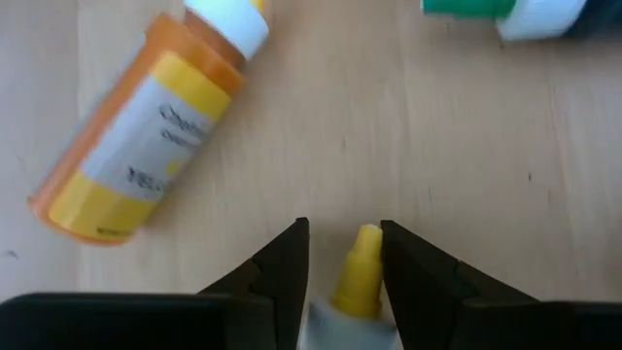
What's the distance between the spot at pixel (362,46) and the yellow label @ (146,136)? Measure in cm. 8.3 cm
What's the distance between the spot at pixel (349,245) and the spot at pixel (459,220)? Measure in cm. 3.9 cm
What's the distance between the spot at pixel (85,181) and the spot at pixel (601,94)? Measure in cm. 16.8 cm
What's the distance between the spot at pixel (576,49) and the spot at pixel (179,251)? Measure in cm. 16.2 cm
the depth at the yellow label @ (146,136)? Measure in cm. 9.7 cm
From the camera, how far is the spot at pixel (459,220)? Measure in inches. 4.2 in
